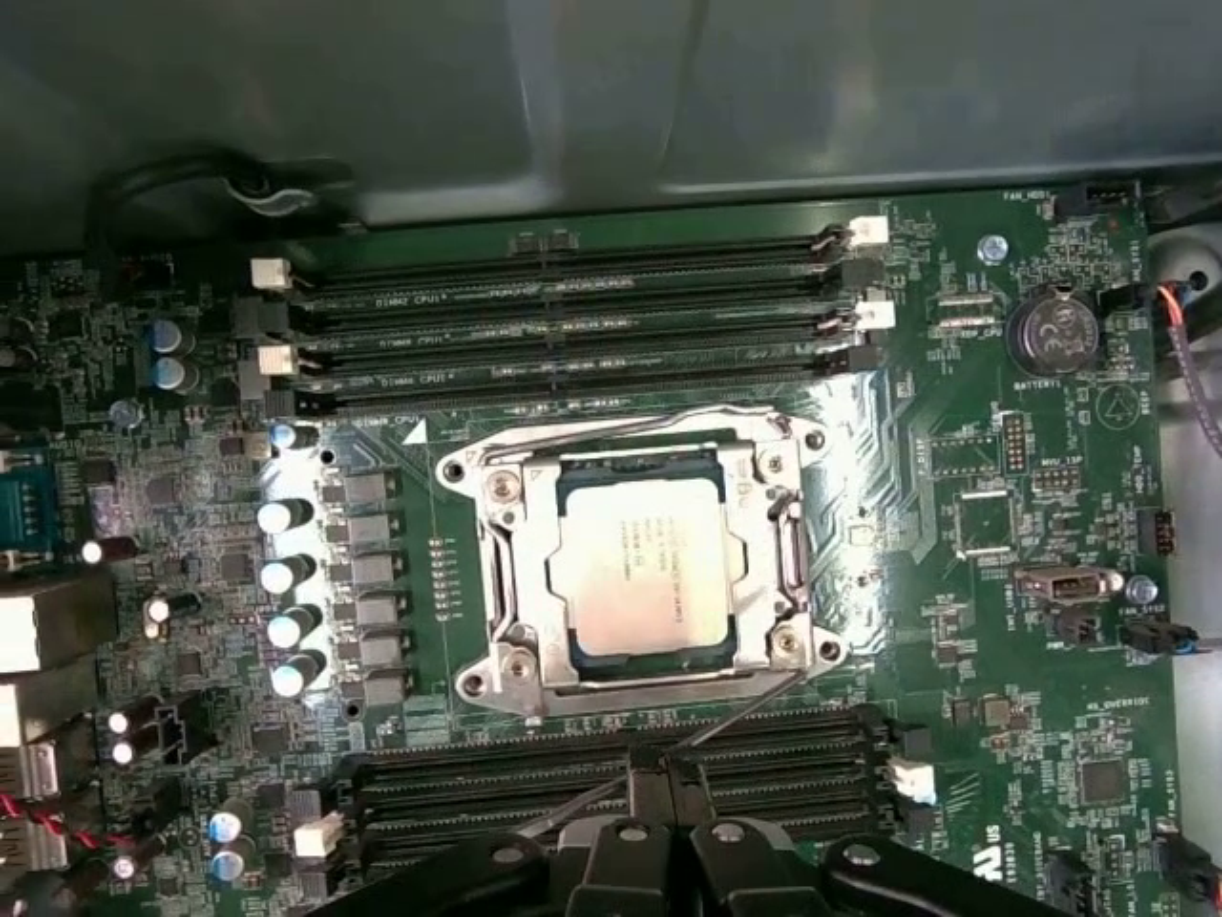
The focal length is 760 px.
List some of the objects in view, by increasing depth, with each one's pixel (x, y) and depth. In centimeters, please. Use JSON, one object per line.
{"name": "silver cylindrical capacitor", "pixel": [159, 610], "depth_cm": 18.2}
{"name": "silver cylindrical capacitor", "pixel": [167, 337], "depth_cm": 18.3}
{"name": "silver cylindrical capacitor", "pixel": [168, 373], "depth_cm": 18.4}
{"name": "silver cylindrical capacitor", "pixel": [144, 740], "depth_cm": 18.4}
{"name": "silver cylindrical capacitor", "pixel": [281, 434], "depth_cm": 18.5}
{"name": "silver cylindrical capacitor", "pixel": [117, 549], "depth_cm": 18.5}
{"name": "silver cylindrical capacitor", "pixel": [140, 713], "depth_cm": 18.6}
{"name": "silver cylindrical capacitor", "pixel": [277, 577], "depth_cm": 18.6}
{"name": "silver cylindrical capacitor", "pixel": [277, 516], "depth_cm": 18.6}
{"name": "silver cylindrical capacitor", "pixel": [289, 627], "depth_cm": 18.7}
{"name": "silver cylindrical capacitor", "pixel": [296, 675], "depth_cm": 18.7}
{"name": "black RAM slot", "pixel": [829, 241], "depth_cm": 18.8}
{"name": "silver cylindrical capacitor", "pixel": [231, 862], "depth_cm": 18.8}
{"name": "silver cylindrical capacitor", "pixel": [235, 816], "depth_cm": 18.8}
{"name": "metal CPU socket bracket", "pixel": [627, 564], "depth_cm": 19.0}
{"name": "black RAM slot", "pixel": [403, 394], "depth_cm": 19.3}
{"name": "black RAM slot", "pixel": [762, 298], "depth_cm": 19.5}
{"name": "green computer motherboard", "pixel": [419, 524], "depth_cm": 19.5}
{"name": "black RAM slot", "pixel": [497, 757], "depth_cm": 19.6}
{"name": "silver cylindrical capacitor", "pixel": [1140, 589], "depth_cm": 20.2}

